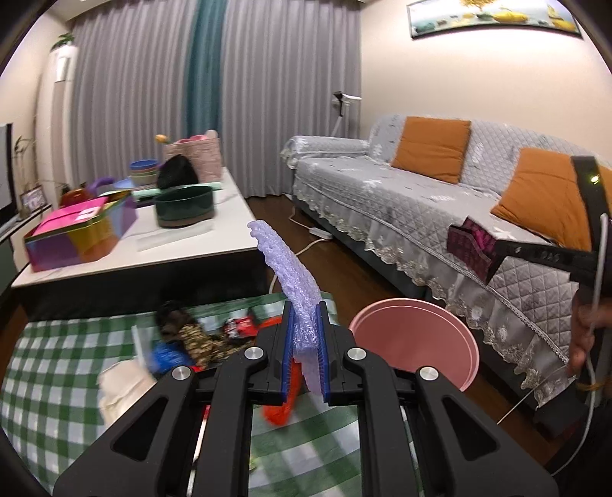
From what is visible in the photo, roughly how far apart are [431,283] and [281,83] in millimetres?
2135

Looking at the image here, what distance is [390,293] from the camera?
932 mm

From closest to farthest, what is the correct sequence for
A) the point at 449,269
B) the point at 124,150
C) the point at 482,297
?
the point at 482,297
the point at 449,269
the point at 124,150

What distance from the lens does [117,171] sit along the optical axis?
155.5 centimetres

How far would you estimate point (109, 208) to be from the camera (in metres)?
0.33

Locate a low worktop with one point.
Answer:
(57, 367)

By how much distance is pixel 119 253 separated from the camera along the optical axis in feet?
1.06

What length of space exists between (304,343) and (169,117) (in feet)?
7.36

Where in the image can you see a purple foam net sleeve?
(291, 275)

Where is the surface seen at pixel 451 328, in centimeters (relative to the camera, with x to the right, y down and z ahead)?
(30.1, 16.3, 39.9)

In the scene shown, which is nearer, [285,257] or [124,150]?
[285,257]

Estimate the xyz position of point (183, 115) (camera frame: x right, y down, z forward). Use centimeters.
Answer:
(-107.4, -117.0, 160.7)

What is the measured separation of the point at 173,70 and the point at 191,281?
7.080 feet

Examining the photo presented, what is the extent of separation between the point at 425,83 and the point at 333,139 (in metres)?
0.90

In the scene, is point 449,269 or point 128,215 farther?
point 449,269

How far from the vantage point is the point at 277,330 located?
0.09m

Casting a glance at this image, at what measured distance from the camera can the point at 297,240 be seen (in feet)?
4.54

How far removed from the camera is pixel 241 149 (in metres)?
2.00

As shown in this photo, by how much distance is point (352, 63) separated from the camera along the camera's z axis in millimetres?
1914
